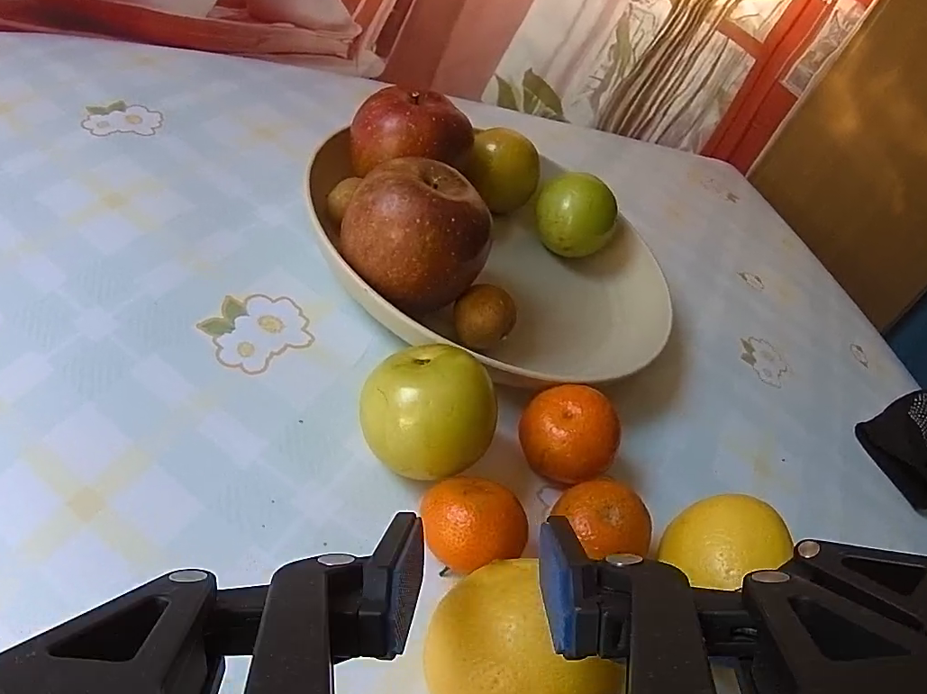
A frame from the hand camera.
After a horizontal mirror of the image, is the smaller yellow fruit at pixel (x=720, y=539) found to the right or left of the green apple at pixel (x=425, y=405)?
left
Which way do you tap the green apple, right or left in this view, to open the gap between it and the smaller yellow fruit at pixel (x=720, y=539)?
left
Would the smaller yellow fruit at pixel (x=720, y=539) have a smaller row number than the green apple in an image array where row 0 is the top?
no
